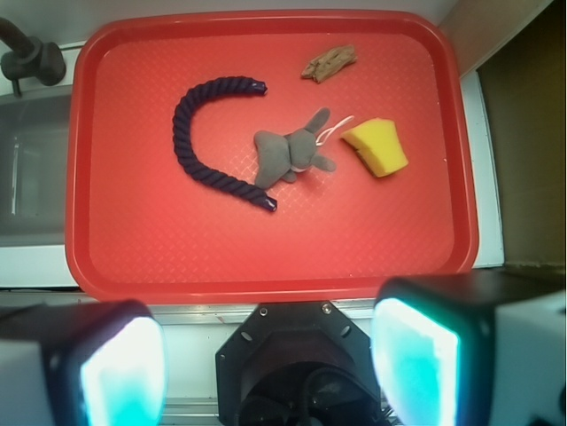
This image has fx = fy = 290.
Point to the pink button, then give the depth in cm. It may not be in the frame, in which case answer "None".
None
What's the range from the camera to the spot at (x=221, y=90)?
30.1 centimeters
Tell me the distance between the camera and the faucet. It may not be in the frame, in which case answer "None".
28.1 centimeters
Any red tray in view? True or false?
true
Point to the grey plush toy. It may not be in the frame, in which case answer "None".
(x=288, y=155)
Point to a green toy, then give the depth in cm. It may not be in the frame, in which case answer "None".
None
